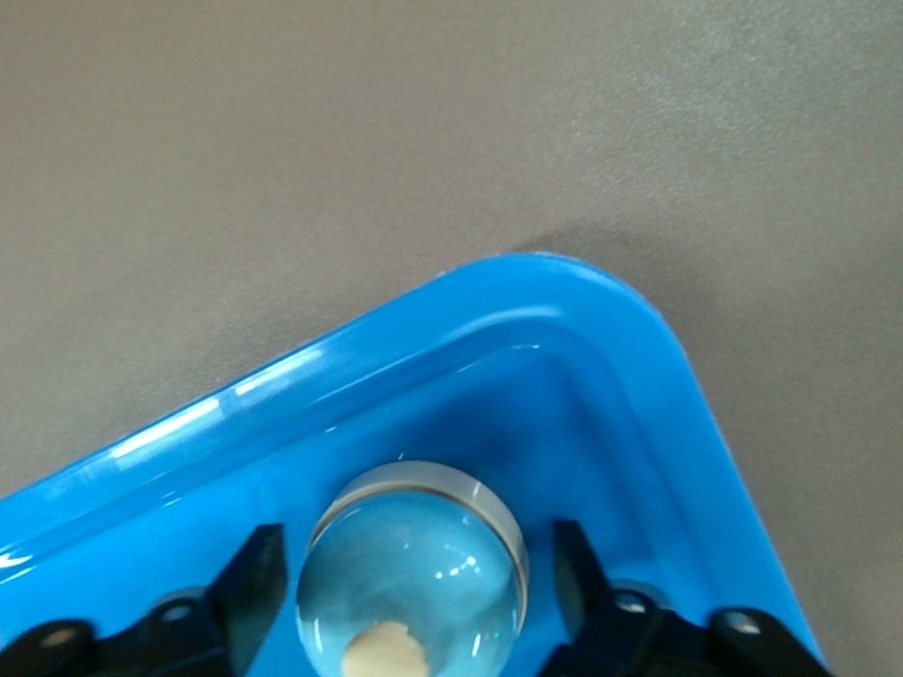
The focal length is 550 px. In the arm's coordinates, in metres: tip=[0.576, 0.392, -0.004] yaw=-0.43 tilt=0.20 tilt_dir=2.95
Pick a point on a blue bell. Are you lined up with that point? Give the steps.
Blue bell: pixel (412, 573)
Going straight down, the gripper lands at: (418, 539)
Error right in the image ≈ 0.009 m
Error up in the image ≈ 0.014 m (measured parallel to the ground, though from here the point appears below the landing spot)
Image right, in the arm's axes = (cos(yaw), sin(yaw)) = (cos(-0.43), sin(-0.43)) = (0.909, -0.417)
Image up, in the arm's axes = (-sin(yaw), cos(yaw)) = (0.417, 0.909)
Move = error right × image right + error up × image up = 0.009 × (0.909, -0.417) + 0.014 × (0.417, 0.909) = (0.014, 0.009) m
New position = tip + move = (0.576, 0.392) + (0.014, 0.009) = (0.590, 0.401) m
Distance to move = √(0.014² + 0.009²) = 0.017 m
Lined up (within 0.02 m)? 0.017 < 0.02, so yes
